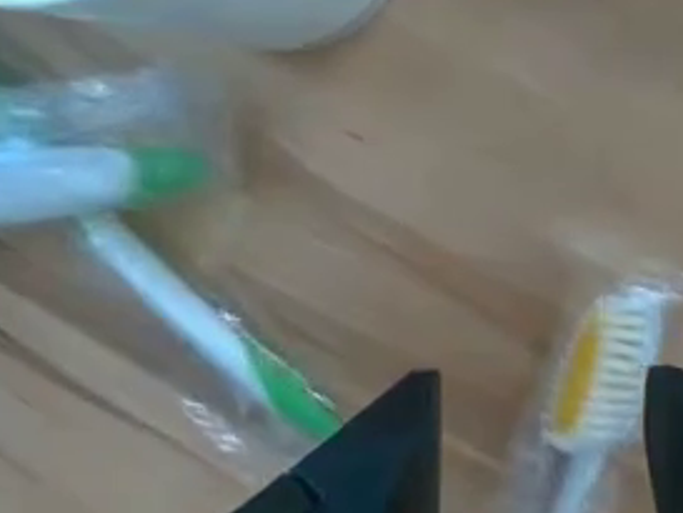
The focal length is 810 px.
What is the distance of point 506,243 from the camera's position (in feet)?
0.501

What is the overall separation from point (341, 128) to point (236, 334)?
45 millimetres

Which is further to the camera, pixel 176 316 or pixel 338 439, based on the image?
pixel 176 316

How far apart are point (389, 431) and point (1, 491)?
0.450 ft

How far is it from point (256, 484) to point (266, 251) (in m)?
0.049

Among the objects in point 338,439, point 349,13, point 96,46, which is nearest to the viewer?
point 338,439

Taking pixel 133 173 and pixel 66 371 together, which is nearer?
pixel 133 173

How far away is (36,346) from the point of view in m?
0.186

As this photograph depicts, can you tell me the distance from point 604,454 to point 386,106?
0.079 meters

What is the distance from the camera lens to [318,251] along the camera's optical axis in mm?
164

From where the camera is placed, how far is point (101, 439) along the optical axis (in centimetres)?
18.3

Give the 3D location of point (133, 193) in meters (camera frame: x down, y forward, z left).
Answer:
(-0.012, 0.157, 0.037)

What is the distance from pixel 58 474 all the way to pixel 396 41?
0.385ft

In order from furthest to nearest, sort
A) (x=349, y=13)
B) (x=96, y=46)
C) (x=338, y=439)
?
(x=96, y=46), (x=349, y=13), (x=338, y=439)

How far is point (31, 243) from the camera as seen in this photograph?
0.183 meters

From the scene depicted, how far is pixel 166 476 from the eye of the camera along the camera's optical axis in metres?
0.179

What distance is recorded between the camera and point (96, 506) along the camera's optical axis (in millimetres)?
184

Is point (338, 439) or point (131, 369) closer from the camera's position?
point (338, 439)

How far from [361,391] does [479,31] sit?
7.4 centimetres

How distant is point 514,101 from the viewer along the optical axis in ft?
0.494

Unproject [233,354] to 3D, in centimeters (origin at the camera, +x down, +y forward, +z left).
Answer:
(1.9, 16.4, 2.0)

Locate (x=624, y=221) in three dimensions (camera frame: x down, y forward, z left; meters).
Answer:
(-0.007, 0.146, -0.053)

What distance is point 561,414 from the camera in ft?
0.478
